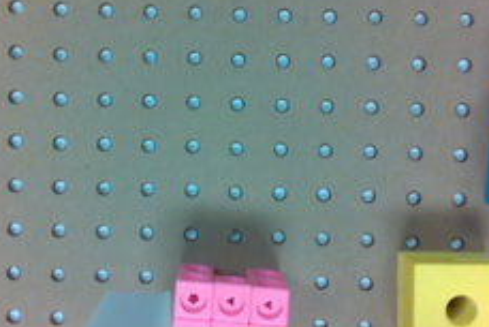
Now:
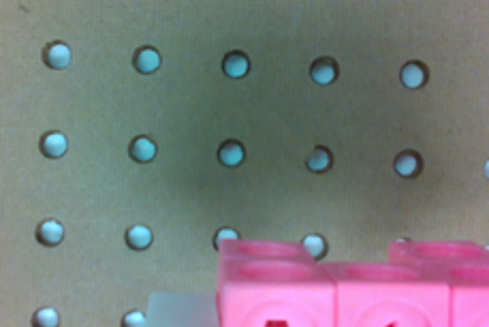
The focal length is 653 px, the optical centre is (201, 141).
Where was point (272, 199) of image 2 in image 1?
[211, 256]
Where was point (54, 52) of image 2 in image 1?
[101, 186]
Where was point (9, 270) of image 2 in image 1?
[82, 294]
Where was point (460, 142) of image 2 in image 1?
[303, 226]
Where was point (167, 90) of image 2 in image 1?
[158, 204]
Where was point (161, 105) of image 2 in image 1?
[155, 211]
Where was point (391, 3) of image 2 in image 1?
[267, 159]
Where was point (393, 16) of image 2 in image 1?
[268, 165]
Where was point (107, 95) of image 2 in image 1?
[128, 207]
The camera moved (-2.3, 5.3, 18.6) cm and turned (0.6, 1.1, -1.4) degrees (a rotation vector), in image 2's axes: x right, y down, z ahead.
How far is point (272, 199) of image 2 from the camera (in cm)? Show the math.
In image 1: (211, 256)
Lens distortion: small
With the camera's turn undone = (211, 256) rotated by (-0.6, -1.1, 1.4) degrees = (196, 263)
Shift in x = 196 − 272 = -76 px
Pixels from centre = 196 − 201 = -5 px
Depth = (focal length × move right − pixels from centre × move ahead) / shift = (653 × (-2.3) − (-5) × 18.6) / (-76) = (-1501.9 − (-93)) / (-76) = -1408.9 / (-76) = 18.5 cm
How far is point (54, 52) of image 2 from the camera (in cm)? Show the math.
In image 1: (101, 186)
Lens distortion: small
With the camera's turn undone = (101, 186) rotated by (-0.6, -1.1, 1.4) degrees = (87, 190)
Shift in y = 190 − 52 = 138 px
Pixels from centre = 190 − 141 = 49 px
Depth = (focal length × move down − pixels from centre × move ahead) / shift = (653 × 5.3 − 49 × 18.6) / 138 = (3460.9 − 911.4) / 138 = 2549.5 / 138 = 18.5 cm
